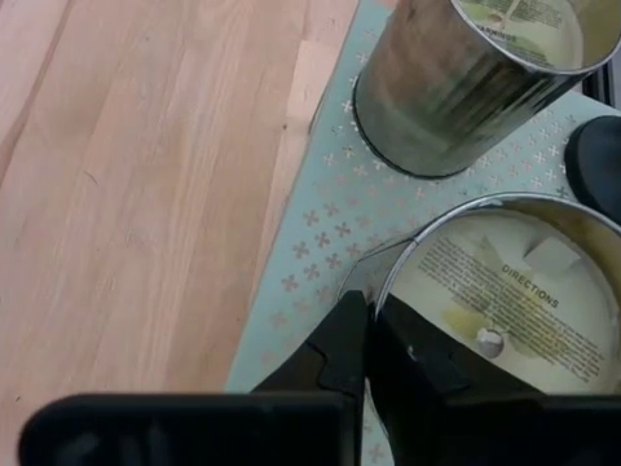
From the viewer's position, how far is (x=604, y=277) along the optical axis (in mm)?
127

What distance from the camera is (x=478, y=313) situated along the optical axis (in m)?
0.13

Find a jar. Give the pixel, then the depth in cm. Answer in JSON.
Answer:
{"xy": [529, 304], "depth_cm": 12.5}

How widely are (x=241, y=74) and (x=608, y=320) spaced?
326 millimetres

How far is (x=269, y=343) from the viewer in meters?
0.18

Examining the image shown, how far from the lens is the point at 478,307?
12.6 centimetres

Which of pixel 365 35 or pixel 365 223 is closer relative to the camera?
pixel 365 223

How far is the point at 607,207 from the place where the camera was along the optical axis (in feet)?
0.72

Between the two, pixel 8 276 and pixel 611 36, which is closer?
pixel 611 36

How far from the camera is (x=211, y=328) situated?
0.30m

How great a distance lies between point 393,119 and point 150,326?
21.9 cm

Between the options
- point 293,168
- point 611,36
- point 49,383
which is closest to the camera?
point 611,36

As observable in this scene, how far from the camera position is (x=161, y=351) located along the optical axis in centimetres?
29.4

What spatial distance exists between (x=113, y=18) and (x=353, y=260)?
0.31 meters

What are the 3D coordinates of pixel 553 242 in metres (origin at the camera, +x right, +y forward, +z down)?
(0.075, 0.127, 0.003)

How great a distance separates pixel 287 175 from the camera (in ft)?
1.14

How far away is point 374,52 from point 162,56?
23.4 centimetres

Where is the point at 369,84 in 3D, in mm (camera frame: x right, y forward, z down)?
(27, 194, -69)

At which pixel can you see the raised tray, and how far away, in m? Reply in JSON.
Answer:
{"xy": [335, 194], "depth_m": 0.200}
